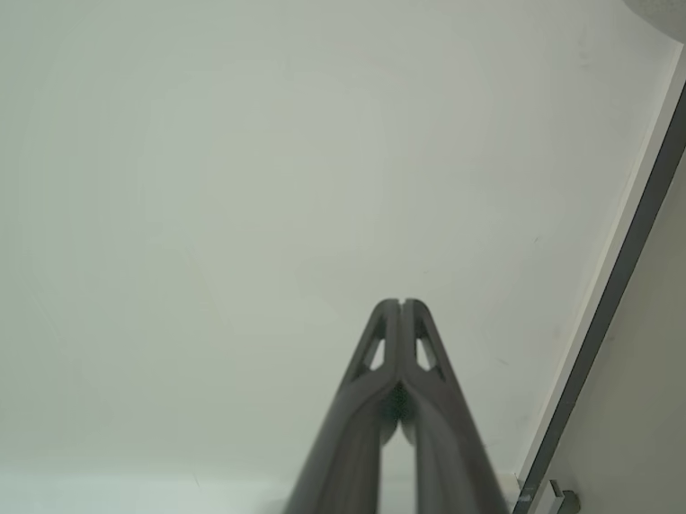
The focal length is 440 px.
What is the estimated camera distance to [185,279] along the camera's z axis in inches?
31.43

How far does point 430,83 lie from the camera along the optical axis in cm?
61.2

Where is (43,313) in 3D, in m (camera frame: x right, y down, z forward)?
(-0.533, 0.102, 0.851)

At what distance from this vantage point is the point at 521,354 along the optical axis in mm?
837

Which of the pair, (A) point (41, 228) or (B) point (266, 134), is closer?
(B) point (266, 134)

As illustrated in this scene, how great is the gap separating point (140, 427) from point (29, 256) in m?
0.426

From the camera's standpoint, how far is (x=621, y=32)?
1.833 ft

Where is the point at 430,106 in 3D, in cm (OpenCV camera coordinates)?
(12.3, -21.4, 62.7)

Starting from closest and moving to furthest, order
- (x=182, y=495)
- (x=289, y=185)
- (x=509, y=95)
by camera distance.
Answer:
(x=509, y=95)
(x=289, y=185)
(x=182, y=495)

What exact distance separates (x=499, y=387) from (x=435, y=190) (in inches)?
18.45

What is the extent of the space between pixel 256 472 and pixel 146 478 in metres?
0.265

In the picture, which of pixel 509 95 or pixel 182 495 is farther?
pixel 182 495

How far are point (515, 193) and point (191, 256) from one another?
541 millimetres

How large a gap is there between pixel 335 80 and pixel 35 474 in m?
1.140

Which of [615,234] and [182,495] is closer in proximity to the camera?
[615,234]

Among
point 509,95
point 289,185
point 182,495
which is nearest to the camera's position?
point 509,95

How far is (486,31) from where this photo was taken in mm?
575

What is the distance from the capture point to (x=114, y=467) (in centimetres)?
106.4

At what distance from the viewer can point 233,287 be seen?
80.0 cm

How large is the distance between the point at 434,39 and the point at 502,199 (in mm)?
256

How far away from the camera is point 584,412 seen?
2.798ft

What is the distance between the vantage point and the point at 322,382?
900 mm

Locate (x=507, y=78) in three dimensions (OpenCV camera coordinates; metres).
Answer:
(0.227, -0.249, 0.599)
